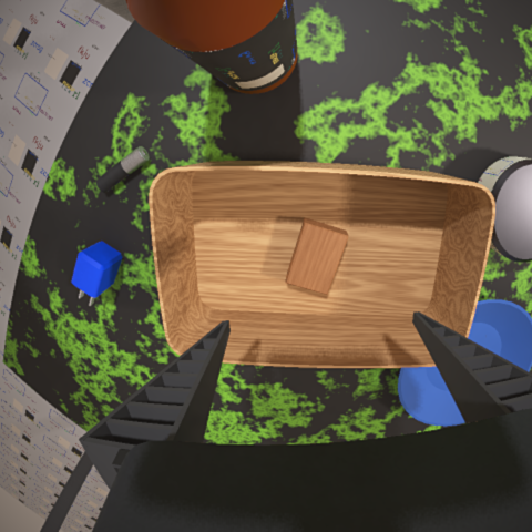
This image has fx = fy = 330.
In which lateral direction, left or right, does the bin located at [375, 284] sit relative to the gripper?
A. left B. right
B

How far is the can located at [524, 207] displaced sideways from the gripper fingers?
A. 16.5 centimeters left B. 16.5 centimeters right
B

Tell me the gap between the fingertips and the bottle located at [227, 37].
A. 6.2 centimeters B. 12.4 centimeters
B

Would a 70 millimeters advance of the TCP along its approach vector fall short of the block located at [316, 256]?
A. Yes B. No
A

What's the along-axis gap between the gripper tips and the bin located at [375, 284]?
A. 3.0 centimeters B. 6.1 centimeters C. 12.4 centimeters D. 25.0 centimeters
C

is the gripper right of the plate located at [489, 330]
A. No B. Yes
A

